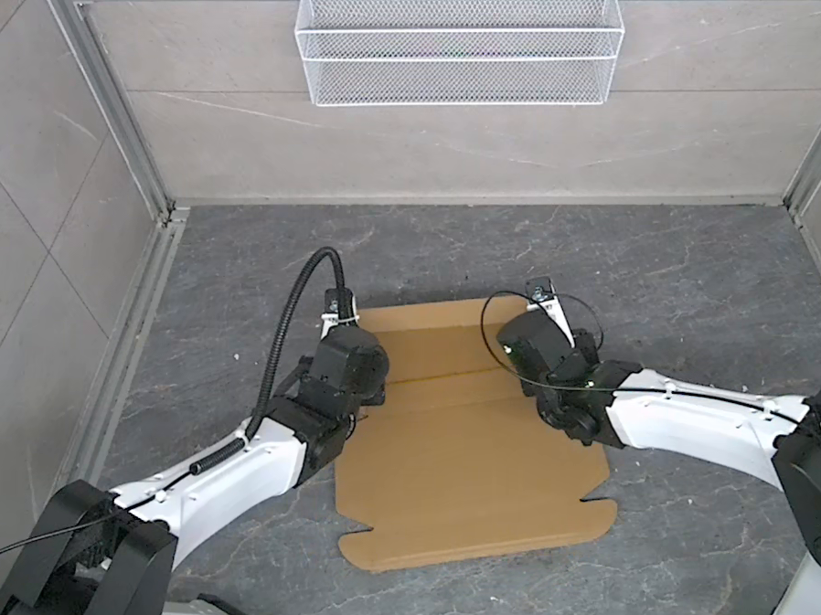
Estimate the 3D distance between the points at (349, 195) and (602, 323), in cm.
53.0
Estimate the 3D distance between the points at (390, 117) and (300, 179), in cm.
23.4
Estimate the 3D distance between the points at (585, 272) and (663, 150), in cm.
27.2
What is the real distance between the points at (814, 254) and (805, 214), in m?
0.091
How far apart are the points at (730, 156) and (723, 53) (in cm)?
23.3
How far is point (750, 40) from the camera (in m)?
1.023
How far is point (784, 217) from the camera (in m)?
1.264
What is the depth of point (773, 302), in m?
1.104
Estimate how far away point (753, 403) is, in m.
0.543
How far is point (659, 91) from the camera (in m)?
1.090
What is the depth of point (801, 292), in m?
1.117
